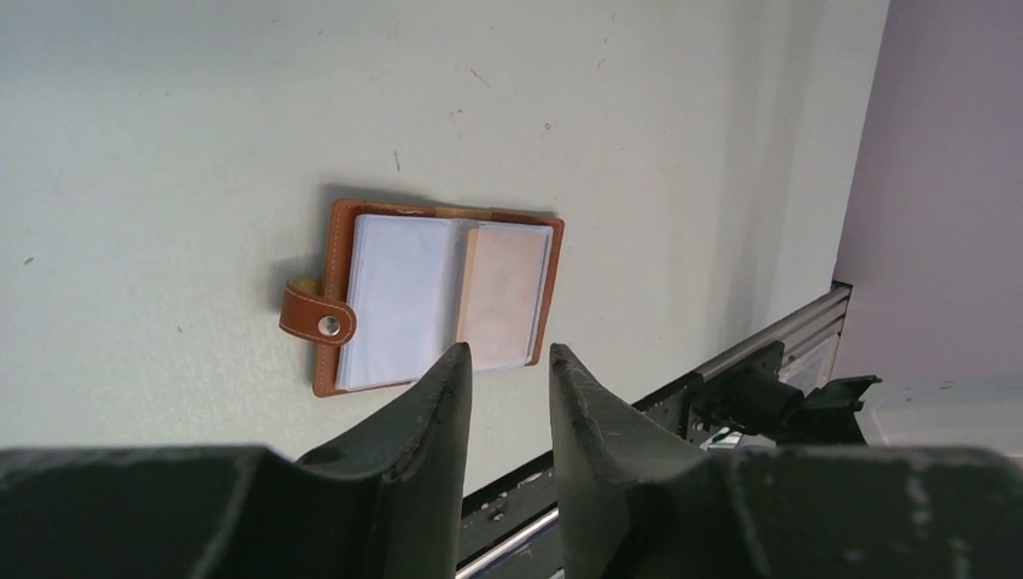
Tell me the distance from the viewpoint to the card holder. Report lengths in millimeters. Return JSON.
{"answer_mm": 296}
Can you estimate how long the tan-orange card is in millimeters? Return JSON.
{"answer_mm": 94}
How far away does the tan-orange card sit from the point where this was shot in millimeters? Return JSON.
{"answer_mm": 327}
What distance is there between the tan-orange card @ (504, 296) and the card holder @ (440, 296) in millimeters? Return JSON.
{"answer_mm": 47}
